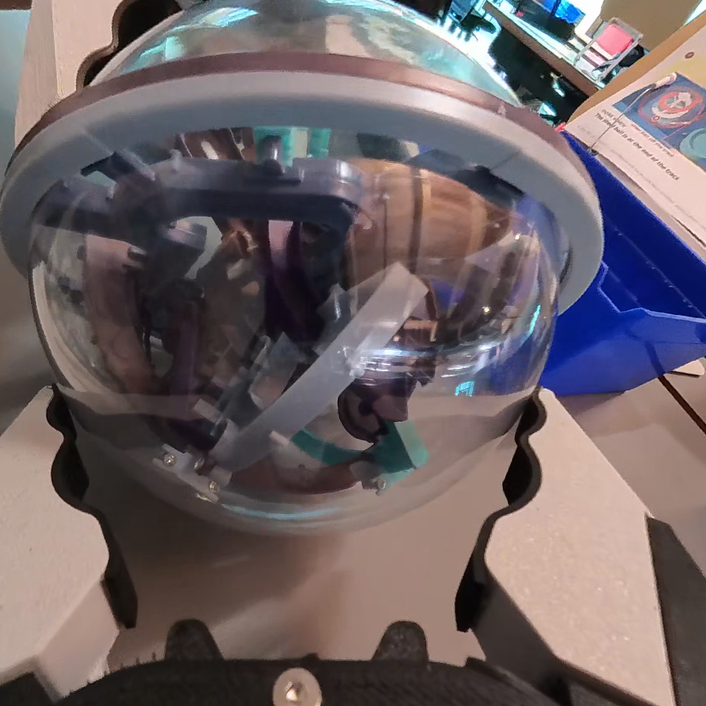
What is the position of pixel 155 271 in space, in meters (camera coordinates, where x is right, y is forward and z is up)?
(-0.039, 0.079, 0.016)

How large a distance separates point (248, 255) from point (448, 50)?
54 mm

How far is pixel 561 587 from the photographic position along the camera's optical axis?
2.63 inches

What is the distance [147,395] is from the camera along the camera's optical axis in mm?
85

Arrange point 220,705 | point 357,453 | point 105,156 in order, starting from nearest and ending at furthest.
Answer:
point 220,705
point 105,156
point 357,453

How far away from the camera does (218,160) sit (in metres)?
0.07

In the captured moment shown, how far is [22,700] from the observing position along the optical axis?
42 mm

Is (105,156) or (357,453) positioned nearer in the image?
(105,156)

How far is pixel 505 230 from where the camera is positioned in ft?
0.29

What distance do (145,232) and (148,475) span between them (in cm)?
5.7

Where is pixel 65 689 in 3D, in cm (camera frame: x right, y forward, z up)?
(-4.2, 5.0, -4.9)

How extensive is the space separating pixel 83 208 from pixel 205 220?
25 millimetres

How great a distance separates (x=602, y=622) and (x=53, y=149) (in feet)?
0.38

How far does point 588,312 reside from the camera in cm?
27.4

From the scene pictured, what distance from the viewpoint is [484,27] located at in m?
5.05

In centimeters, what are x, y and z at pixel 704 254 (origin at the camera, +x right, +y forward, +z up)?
(29.5, 41.7, 7.9)

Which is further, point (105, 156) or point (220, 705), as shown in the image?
point (105, 156)

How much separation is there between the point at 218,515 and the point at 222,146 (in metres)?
0.08

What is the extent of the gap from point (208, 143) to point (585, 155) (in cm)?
50.8

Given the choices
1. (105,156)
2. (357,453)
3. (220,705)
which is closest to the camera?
(220,705)

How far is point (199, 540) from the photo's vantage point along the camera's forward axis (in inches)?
6.08

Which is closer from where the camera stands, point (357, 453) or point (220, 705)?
point (220, 705)

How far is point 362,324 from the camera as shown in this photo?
8.0cm
